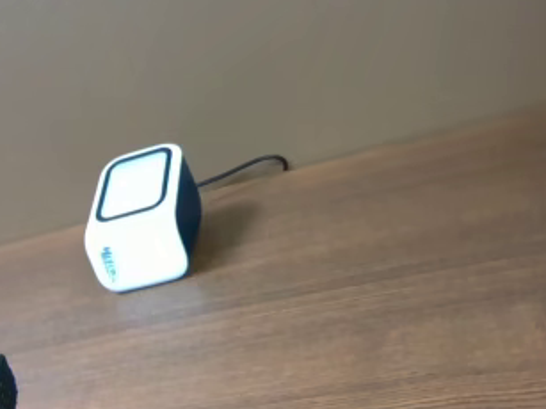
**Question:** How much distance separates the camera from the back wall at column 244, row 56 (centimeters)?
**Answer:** 58.9 cm

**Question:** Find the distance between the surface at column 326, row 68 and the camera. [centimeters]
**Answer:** 58.6 cm

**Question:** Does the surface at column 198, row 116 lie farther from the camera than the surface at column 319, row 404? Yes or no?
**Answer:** yes

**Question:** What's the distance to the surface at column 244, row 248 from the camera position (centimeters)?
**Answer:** 52.9 cm

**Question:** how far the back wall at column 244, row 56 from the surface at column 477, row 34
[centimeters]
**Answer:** 23.3 cm

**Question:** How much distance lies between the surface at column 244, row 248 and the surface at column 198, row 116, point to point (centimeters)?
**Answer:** 17.8 cm

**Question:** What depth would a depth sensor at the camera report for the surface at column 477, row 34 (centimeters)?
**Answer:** 55.1 cm

